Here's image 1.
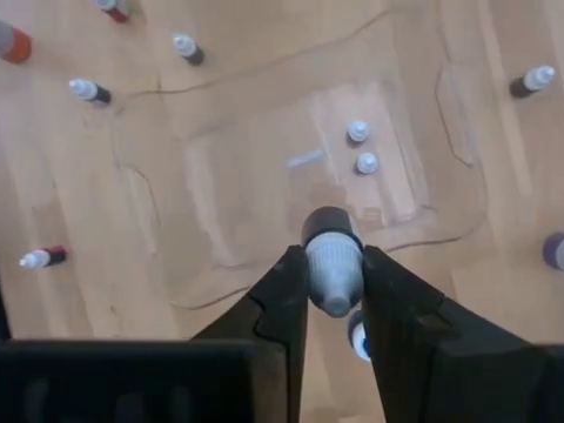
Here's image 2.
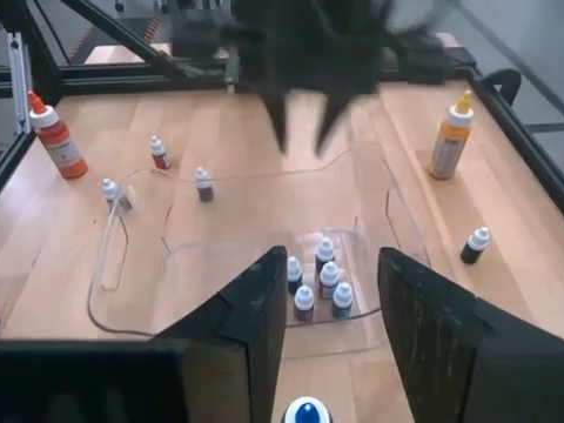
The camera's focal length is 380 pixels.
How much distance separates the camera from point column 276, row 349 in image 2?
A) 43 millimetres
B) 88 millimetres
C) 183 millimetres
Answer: B
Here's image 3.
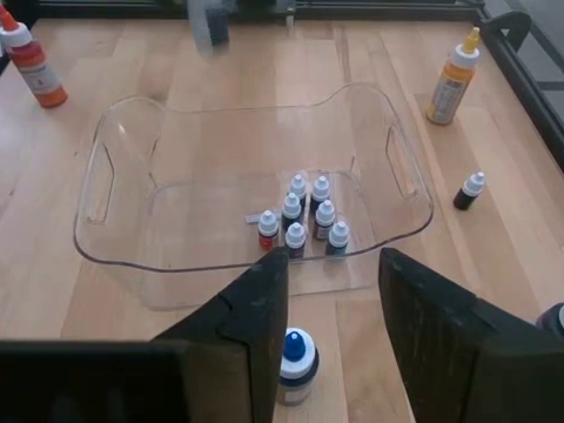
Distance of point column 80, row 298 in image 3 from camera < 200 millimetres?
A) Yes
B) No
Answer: B
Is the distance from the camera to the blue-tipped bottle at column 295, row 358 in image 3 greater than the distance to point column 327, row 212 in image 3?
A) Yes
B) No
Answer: B
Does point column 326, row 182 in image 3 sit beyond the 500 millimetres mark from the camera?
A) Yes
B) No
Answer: B
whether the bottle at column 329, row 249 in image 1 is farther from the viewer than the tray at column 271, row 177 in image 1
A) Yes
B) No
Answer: B
